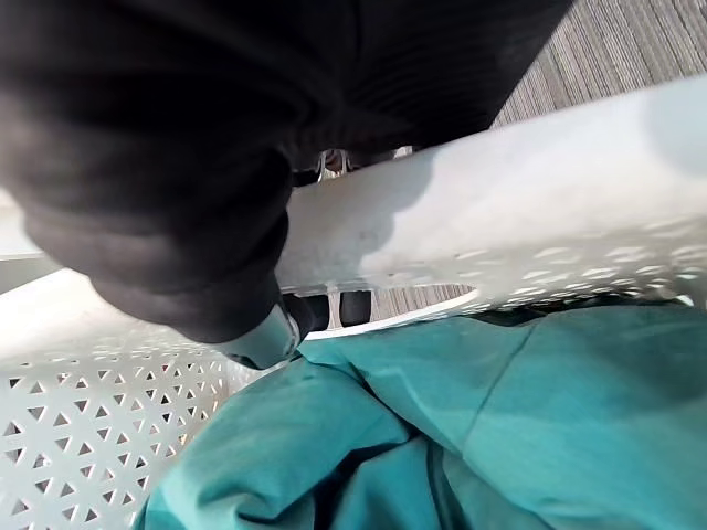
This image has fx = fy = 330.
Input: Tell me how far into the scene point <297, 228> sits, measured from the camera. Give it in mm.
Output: Estimated at 80 millimetres.
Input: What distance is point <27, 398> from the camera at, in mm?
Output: Estimated at 169 millimetres.
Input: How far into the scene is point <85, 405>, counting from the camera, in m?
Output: Maybe 0.190 metres.
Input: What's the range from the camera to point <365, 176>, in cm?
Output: Approximately 7.1 centimetres.
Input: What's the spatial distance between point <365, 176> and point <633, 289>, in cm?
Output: ~14.0 centimetres
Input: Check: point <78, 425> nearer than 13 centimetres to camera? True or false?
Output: false
